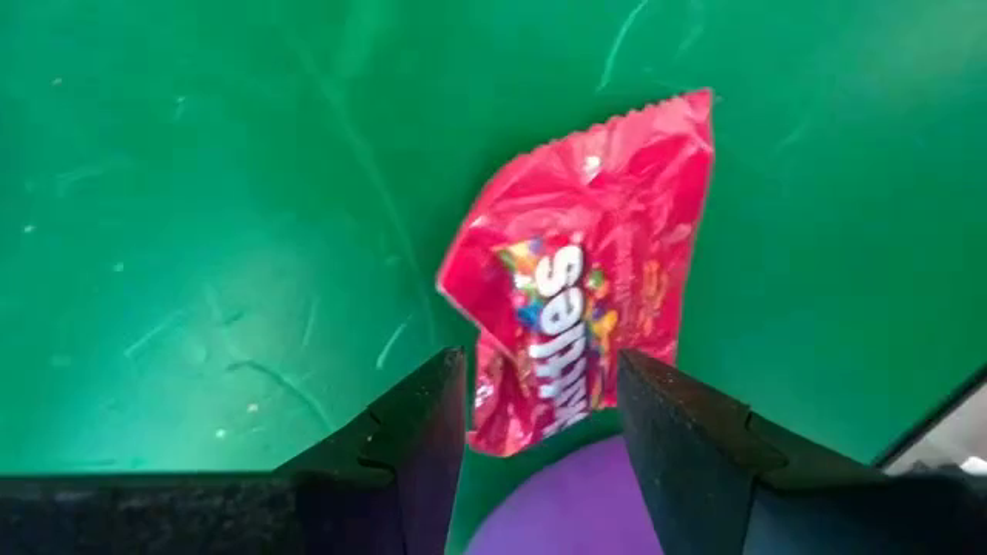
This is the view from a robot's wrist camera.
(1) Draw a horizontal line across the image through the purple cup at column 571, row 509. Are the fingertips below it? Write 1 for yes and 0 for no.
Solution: 0.
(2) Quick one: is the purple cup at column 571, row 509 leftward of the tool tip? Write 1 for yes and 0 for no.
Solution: 0
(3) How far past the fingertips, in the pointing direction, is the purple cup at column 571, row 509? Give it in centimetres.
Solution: 1cm from the fingertips.
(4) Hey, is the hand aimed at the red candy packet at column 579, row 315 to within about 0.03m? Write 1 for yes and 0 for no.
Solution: 1
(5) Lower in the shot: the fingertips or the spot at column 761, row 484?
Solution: In the shot, the spot at column 761, row 484 appears lower than the fingertips.
